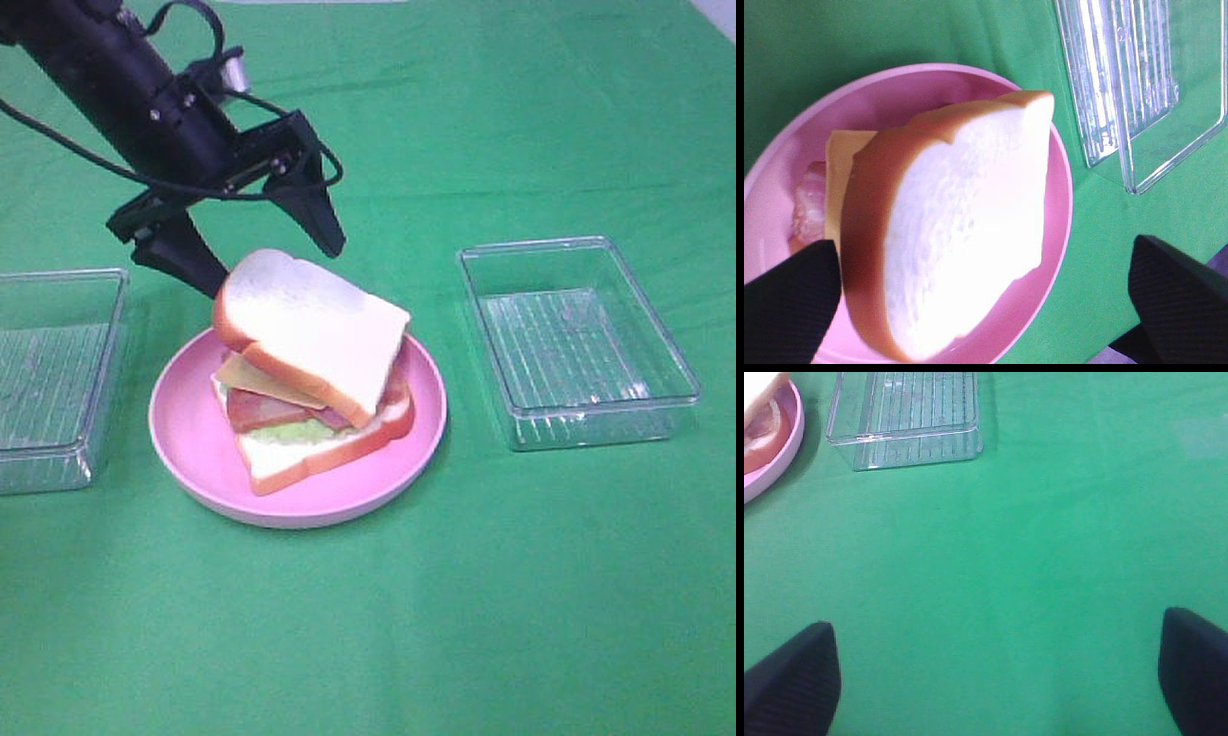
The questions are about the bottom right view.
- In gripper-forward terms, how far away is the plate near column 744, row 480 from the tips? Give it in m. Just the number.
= 0.335
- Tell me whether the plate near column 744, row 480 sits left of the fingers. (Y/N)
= Y
